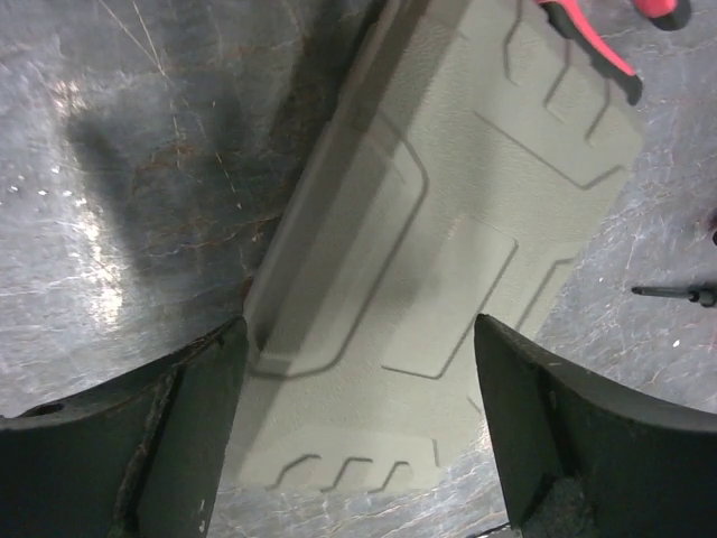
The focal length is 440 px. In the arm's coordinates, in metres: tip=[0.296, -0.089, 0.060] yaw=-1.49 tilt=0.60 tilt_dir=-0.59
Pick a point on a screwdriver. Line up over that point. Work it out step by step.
Screwdriver: pixel (692, 296)
Spot straight below the gripper: (355, 324)
Error right in the picture ≈ 0.285 m
Error up in the picture ≈ -0.068 m (as if seen from straight overhead; perspective puts the point's pixel above the landing spot)
Picture right, in the arm's axes = (cos(yaw), sin(yaw)) = (cos(-1.49), sin(-1.49)) = (0.081, -0.997)
Picture up, in the arm's axes = (-sin(yaw), cos(yaw)) = (0.997, 0.081)
Move = error right × picture right + error up × picture up = 0.285 × (0.081, -0.997) + (-0.068) × (0.997, 0.081) = (-0.045, -0.290) m
New position = tip + move = (0.296, -0.089) + (-0.045, -0.290) = (0.251, -0.379) m
Length of the move = √((-0.045)² + (-0.290)²) = 0.293 m
Lined up before moving (within 0.02 m)? 0.293 ≥ 0.02, so no
